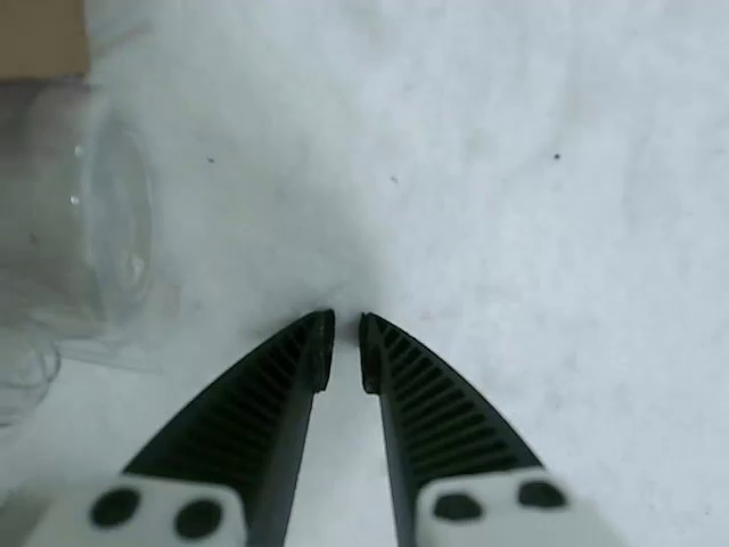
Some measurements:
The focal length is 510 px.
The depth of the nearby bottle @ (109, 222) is 10.9cm.
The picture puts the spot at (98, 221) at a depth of 10.8cm.
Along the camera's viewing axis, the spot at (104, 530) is 6.6cm out.
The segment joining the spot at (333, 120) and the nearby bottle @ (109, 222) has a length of 5.2cm.
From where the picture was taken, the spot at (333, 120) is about 10.8cm away.
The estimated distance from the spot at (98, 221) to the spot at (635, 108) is 11.6cm.
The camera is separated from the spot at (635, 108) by 11.1cm.
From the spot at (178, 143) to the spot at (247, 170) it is 1.5cm.
